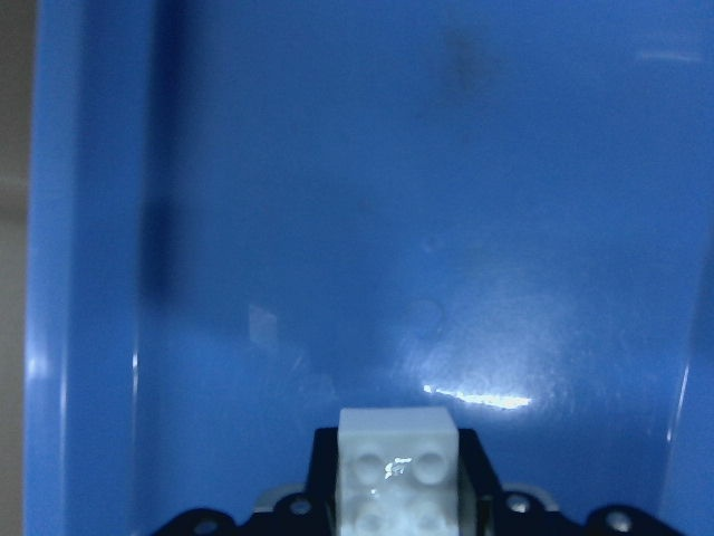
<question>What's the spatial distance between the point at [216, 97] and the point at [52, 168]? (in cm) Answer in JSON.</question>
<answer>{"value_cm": 6}</answer>
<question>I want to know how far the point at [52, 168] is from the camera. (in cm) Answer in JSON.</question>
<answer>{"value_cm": 16}</answer>
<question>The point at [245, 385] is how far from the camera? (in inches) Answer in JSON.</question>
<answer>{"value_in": 7}</answer>
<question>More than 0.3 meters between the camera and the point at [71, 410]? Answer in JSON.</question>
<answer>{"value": false}</answer>
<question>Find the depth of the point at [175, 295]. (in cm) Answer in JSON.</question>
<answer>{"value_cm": 18}</answer>
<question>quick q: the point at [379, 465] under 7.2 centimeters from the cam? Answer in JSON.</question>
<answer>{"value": false}</answer>
